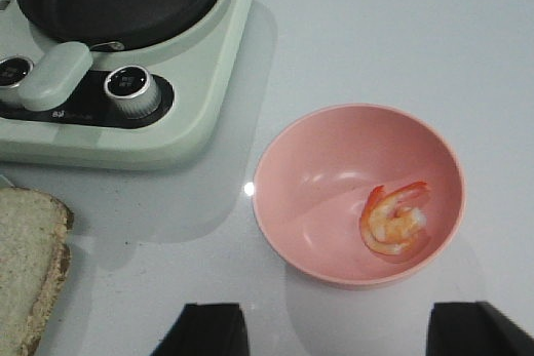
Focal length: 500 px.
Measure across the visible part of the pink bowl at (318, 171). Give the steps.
Actual size: about 13.2 cm
Opposite edges: (254, 203), (463, 187)
Size in the image = sqrt((463 - 254)^2 + (203 - 187)^2) = 210 px
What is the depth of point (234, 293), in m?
0.350
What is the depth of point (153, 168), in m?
0.369
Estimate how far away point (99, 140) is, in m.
0.349
